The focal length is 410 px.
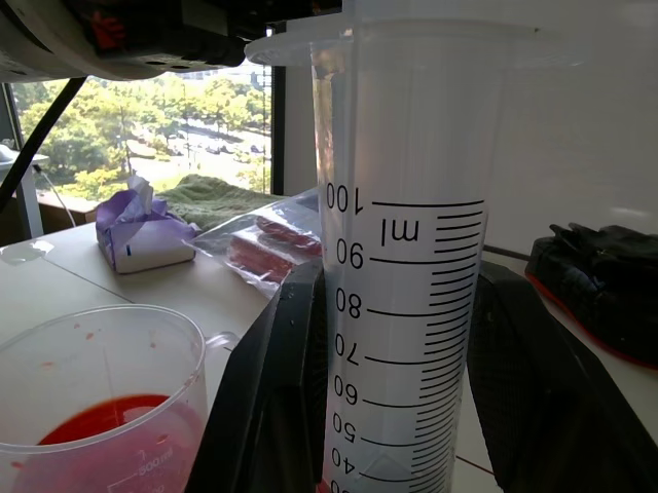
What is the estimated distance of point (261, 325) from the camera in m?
0.071

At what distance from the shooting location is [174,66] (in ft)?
0.420

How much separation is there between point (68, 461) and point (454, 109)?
16.1cm

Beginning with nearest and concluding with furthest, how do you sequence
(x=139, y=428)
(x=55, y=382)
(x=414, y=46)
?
1. (x=414, y=46)
2. (x=139, y=428)
3. (x=55, y=382)

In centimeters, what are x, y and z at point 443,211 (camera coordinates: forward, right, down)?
(6.8, 2.0, -0.6)

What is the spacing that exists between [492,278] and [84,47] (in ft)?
0.406

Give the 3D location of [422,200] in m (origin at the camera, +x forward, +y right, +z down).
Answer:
(0.068, 0.016, -0.008)

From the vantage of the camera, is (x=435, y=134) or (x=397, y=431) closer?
(x=435, y=134)

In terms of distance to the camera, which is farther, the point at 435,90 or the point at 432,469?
the point at 432,469

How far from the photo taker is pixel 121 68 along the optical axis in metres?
0.123

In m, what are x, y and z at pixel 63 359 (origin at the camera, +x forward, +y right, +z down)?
(0.207, -0.135, 0.058)

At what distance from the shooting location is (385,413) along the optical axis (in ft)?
0.276

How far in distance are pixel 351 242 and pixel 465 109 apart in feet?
0.096

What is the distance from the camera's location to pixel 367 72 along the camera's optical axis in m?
0.064

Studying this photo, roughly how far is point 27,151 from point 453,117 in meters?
0.218

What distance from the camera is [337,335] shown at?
0.272ft

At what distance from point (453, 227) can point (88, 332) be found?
0.208 metres

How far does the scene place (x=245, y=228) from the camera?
482mm

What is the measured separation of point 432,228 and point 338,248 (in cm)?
1.8

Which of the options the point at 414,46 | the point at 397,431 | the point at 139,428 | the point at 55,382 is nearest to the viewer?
the point at 414,46

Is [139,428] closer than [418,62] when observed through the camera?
No

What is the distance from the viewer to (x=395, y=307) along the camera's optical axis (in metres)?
0.074

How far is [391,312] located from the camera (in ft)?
0.246
